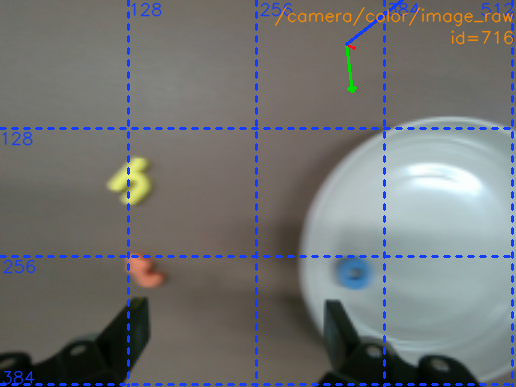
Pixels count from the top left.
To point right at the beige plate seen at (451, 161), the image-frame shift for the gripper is up.
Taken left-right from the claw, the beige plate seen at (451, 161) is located 6.0 inches right.
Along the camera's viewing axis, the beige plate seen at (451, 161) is 9.0 inches out.
